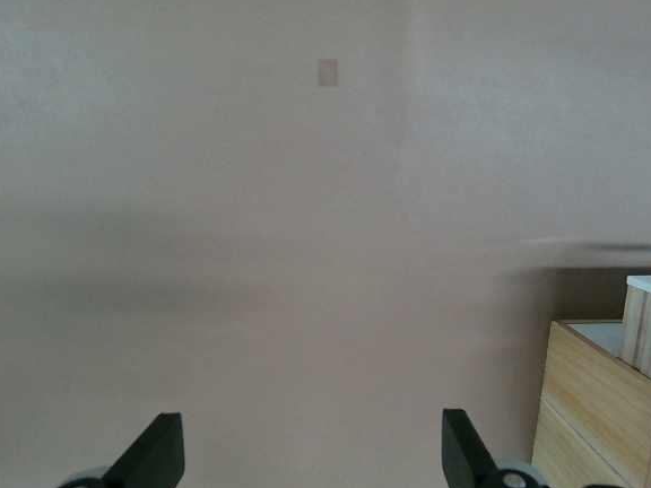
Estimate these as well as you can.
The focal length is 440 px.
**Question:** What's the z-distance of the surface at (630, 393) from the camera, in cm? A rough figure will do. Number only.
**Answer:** 43

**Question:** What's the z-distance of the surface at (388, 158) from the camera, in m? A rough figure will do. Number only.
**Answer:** 0.52

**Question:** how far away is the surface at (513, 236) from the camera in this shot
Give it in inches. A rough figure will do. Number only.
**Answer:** 22

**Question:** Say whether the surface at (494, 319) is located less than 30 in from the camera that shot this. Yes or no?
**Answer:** yes

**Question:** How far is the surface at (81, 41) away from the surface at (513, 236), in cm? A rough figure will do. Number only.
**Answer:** 55

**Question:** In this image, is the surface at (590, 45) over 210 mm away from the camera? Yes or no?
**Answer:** yes

